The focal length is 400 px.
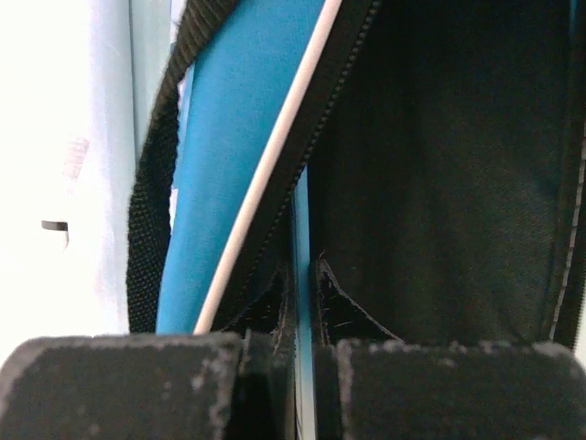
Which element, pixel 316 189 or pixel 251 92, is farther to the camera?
pixel 316 189

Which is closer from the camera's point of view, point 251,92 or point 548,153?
point 251,92

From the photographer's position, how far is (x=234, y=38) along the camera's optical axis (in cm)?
10.2

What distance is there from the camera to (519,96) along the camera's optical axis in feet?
0.618

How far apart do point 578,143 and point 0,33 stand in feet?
1.558

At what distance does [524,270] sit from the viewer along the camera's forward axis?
7.83 inches

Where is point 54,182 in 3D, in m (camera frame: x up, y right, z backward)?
(0.024, -0.157, -0.263)

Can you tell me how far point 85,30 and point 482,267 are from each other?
296 mm

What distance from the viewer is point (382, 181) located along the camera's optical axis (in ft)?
0.707

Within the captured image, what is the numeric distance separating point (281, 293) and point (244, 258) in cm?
1.4

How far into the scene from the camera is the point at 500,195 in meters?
0.200

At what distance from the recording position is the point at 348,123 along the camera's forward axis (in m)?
0.210

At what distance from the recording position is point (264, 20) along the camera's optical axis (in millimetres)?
98

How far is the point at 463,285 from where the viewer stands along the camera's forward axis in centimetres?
21.3

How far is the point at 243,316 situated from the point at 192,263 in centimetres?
2.8

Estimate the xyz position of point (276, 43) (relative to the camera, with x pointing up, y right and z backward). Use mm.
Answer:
(44, -4, -97)

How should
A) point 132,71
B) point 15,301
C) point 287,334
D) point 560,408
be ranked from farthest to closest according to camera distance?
point 15,301, point 132,71, point 287,334, point 560,408
